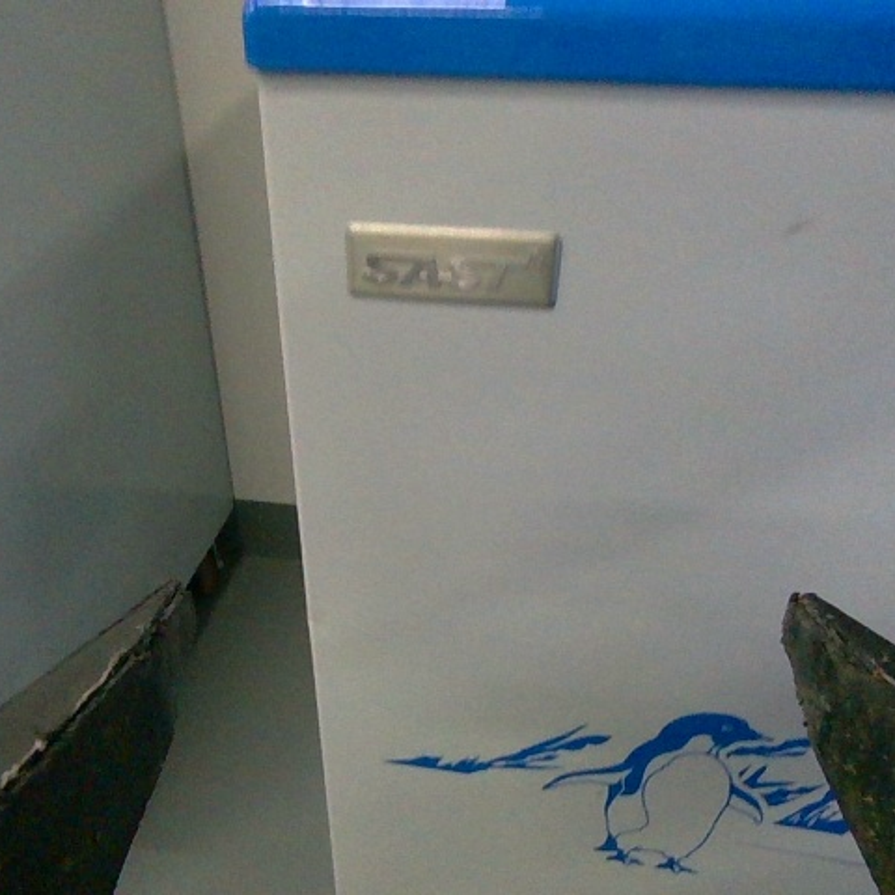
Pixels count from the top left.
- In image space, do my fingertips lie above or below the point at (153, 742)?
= above
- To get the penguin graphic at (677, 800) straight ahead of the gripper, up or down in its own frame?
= down
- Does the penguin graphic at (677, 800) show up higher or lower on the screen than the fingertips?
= lower
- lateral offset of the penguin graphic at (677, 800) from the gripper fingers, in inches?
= 4.8 to the right
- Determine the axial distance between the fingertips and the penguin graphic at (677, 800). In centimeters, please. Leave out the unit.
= 16.2
